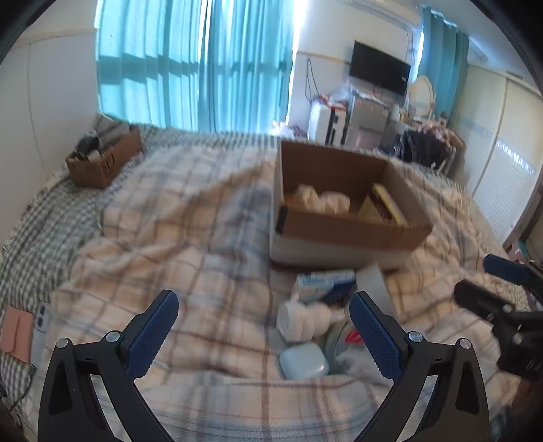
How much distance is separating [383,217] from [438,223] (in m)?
0.214

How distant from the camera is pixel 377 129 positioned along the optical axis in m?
1.762

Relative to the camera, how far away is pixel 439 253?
314 mm

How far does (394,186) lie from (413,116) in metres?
2.312

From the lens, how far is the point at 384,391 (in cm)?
12.7

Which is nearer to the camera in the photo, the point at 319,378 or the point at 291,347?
the point at 319,378

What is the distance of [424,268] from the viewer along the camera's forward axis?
0.934ft

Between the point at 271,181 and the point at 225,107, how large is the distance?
207.2 cm

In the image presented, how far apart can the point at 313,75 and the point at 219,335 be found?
7.648 feet

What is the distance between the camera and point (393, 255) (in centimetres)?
25.1

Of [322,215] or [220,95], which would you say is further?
[220,95]

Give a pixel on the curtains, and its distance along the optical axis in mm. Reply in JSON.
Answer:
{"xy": [193, 64], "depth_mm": 1429}

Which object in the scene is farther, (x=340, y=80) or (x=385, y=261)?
(x=340, y=80)

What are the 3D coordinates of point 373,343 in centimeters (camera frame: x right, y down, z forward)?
(4.6, 5.3, 7.2)

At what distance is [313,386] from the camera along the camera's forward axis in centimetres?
14.3

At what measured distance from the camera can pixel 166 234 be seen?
28.9 cm

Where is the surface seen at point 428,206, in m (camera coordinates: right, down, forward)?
(0.372, -0.039, 0.395)

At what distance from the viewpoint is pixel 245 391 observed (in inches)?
5.08
